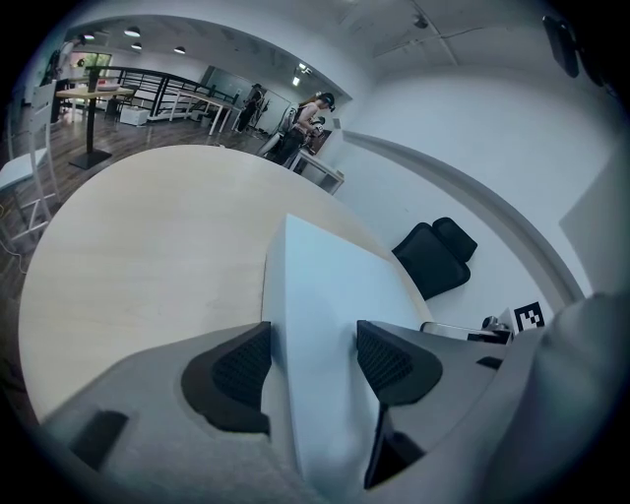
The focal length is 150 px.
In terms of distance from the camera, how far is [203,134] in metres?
2.253

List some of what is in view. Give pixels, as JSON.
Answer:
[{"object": "bare table", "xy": [148, 257]}]

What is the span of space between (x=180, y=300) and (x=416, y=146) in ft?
5.872

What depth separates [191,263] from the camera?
14.1cm

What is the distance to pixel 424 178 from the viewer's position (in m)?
1.108

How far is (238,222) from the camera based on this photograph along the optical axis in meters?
0.233

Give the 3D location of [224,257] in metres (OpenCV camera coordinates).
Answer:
(-0.113, 0.011, 0.175)

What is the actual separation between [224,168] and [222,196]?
5.67 inches

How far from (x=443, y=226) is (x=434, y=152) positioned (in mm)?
691

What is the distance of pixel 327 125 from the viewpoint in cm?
304.5

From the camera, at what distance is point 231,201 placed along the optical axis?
259 mm

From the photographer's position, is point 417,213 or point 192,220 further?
point 417,213

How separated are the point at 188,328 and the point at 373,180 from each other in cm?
200.3

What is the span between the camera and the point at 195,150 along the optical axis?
0.982 feet

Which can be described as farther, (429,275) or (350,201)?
(350,201)

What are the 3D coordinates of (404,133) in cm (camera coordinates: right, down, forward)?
(98.3, -124.9, 121.8)

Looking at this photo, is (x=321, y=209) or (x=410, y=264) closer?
(x=321, y=209)

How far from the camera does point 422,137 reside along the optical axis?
1026 mm
